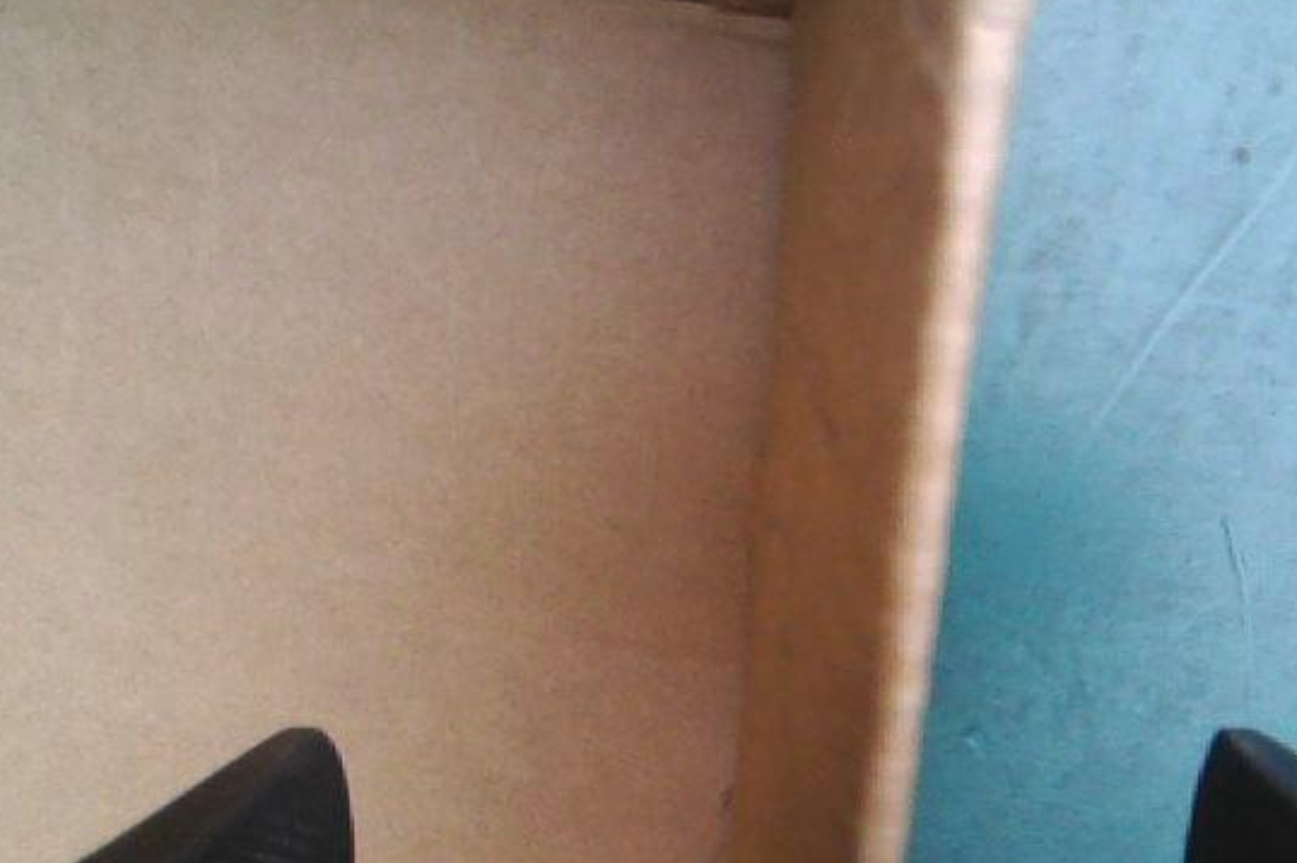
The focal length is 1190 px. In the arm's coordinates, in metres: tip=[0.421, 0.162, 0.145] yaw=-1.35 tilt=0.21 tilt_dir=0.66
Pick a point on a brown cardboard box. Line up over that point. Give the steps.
Brown cardboard box: at (478, 353)
Going straight down, the gripper lands at: (797, 641)
Offset right in the image ≈ -0.048 m
Offset up in the image ≈ 0.043 m
Image right, in the arm's axes = (cos(yaw), sin(yaw)) = (cos(-1.35), sin(-1.35)) = (0.219, -0.976)
Image up, in the arm's axes = (-sin(yaw), cos(yaw)) = (0.976, 0.219)
Move = offset right · image right + offset up · image up = -0.048 · (0.219, -0.976) + 0.043 · (0.976, 0.219) = (0.031, 0.056) m
New position = tip + move = (0.421, 0.162) + (0.031, 0.056) = (0.452, 0.218) m
Length of the move = √(0.031² + 0.056²) = 0.064 m
Lined up already (within 0.02 m)? 0.064 ≥ 0.02, so no
